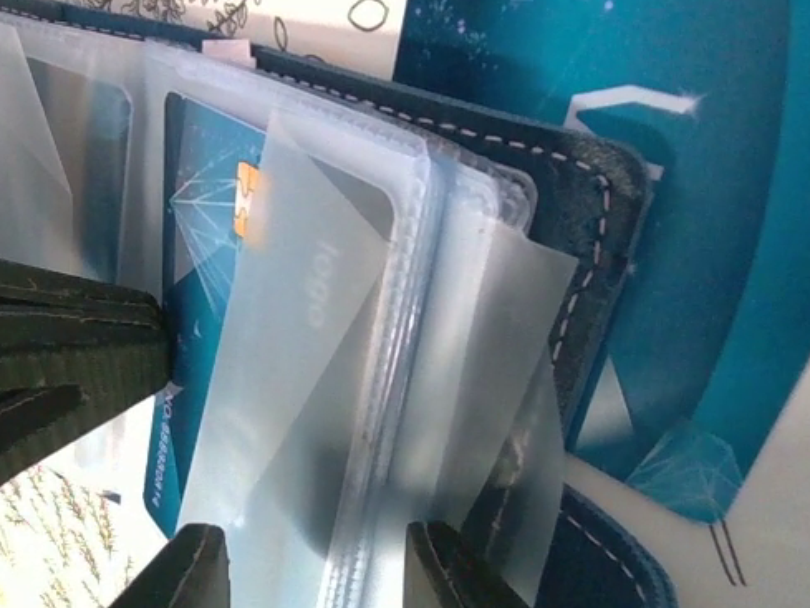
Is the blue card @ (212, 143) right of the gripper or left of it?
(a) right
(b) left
b
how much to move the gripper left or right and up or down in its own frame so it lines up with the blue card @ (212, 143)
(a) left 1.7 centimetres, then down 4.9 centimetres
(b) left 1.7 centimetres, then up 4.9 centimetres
b
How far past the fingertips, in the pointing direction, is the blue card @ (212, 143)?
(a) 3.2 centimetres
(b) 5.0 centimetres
a
